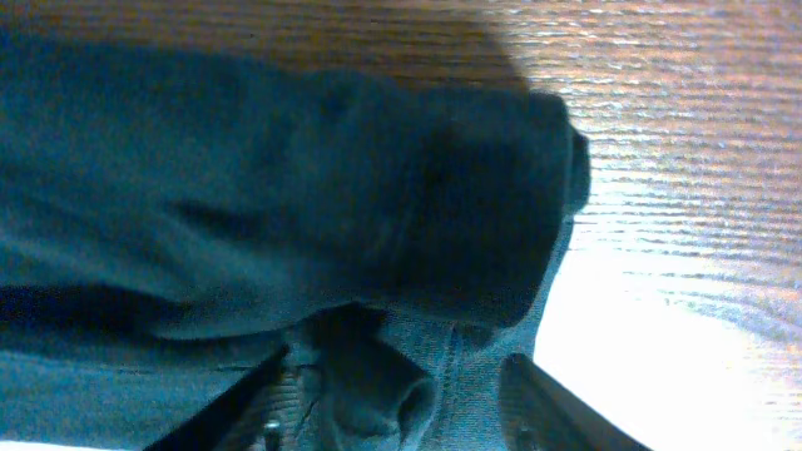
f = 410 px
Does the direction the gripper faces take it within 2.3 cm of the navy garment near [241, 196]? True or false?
false
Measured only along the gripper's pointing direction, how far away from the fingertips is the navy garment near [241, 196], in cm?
1.4
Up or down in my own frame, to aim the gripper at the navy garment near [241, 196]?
up
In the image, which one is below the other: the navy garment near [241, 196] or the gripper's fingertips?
the gripper's fingertips
